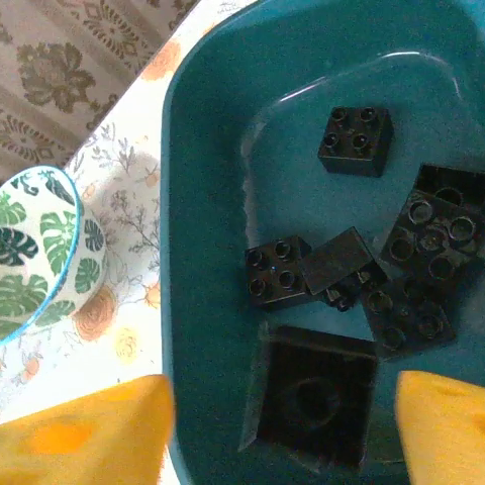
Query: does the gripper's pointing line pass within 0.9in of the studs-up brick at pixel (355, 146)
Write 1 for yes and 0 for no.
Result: 0
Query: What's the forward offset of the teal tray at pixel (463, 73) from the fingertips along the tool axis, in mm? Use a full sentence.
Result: The forward distance from the fingertips along the approach axis to the teal tray at pixel (463, 73) is 150mm.
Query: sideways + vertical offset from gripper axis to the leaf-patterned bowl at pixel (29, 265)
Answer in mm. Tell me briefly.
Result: The gripper should go 191mm to the left and 70mm down.
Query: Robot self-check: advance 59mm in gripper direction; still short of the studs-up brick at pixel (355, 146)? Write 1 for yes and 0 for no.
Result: 1
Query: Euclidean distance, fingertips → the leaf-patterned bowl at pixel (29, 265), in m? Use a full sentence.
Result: The distance from the fingertips to the leaf-patterned bowl at pixel (29, 265) is 0.281m.
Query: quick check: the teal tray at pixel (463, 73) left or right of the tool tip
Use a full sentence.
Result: For alignment with the teal tray at pixel (463, 73), the direction of travel is right.
